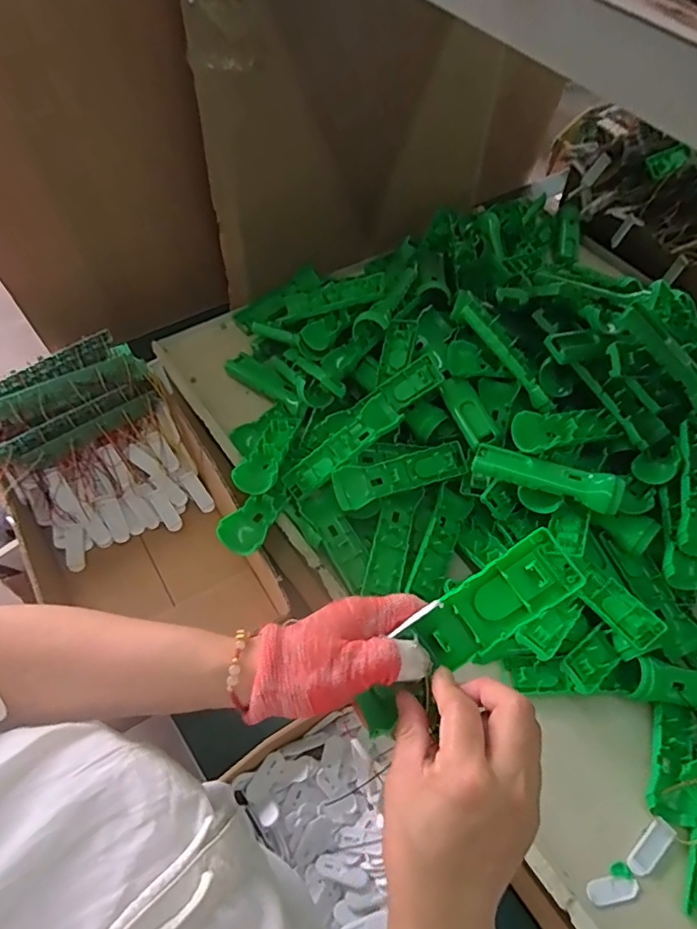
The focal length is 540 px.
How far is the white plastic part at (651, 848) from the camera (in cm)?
53.1
